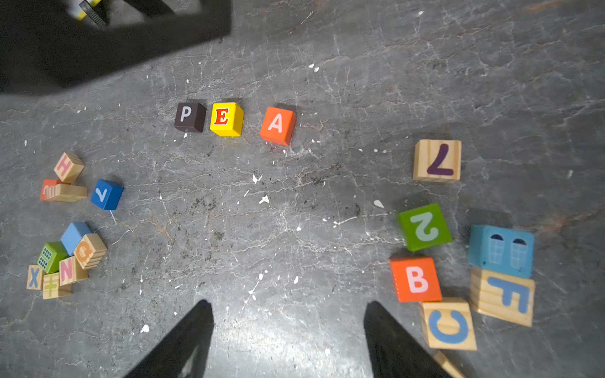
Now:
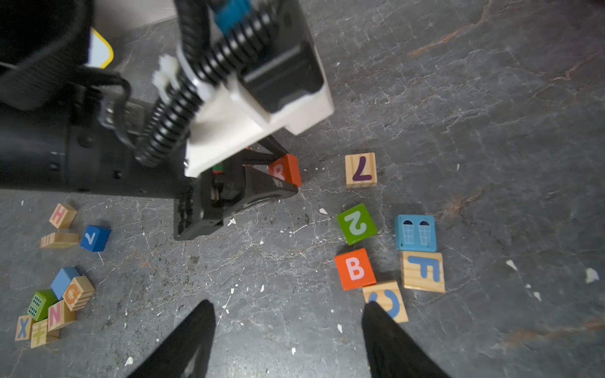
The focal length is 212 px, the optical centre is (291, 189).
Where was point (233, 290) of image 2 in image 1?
[261, 276]
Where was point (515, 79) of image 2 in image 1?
out of view
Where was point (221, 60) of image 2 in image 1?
moved
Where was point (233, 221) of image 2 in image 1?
[265, 199]
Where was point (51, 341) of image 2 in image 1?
[64, 295]
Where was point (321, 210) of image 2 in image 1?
[377, 202]
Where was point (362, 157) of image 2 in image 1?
[444, 144]
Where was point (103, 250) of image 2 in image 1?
[115, 209]
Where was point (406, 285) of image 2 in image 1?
[480, 310]
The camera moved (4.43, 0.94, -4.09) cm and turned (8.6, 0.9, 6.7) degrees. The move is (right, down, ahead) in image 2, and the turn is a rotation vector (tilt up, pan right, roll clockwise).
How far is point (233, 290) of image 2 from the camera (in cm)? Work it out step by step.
In image 1: (261, 276)
Lens distortion: small, but non-square pixels can throw off triangulation
Depth ~ 23.9 cm
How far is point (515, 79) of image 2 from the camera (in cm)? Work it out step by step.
In image 1: out of view, so can't triangulate
Depth ~ 20.7 cm
